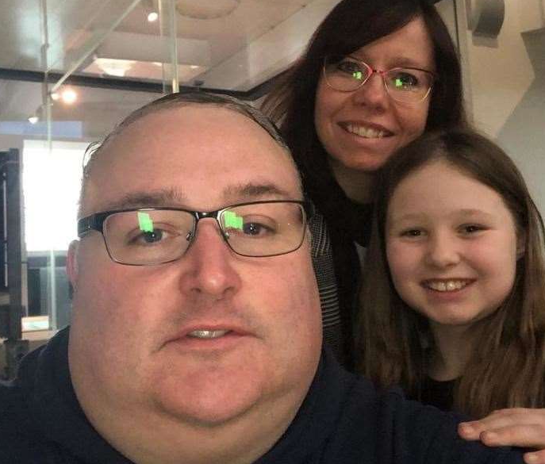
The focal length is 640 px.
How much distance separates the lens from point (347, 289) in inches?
56.8

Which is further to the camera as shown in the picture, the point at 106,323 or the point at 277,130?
the point at 277,130

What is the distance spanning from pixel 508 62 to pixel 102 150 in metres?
2.09

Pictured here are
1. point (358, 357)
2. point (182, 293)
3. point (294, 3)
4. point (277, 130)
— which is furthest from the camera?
point (294, 3)

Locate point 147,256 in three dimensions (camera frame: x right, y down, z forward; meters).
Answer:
(-0.15, 0.03, 0.79)

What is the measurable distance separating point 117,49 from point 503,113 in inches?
94.0

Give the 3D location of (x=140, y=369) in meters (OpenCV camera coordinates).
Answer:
(-0.15, 0.16, 0.74)

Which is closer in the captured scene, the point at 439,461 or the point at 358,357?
the point at 439,461

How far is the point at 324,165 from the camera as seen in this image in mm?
1431

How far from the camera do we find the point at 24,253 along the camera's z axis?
338 cm

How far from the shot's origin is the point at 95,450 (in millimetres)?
796

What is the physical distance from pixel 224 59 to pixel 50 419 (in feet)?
11.9

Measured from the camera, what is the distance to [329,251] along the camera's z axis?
1.38 m

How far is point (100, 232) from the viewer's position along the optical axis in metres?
0.82

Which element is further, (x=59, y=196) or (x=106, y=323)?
(x=59, y=196)

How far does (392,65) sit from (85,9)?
2806mm

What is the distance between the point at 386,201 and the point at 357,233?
18 cm

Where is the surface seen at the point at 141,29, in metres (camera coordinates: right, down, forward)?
(-0.73, -1.12, 3.58)

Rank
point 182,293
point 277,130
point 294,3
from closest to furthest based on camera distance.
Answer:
point 182,293
point 277,130
point 294,3

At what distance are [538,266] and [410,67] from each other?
1.54 ft

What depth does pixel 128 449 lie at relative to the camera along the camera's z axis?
2.59 feet

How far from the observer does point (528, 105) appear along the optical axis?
8.51 feet

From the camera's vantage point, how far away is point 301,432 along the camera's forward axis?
832 millimetres
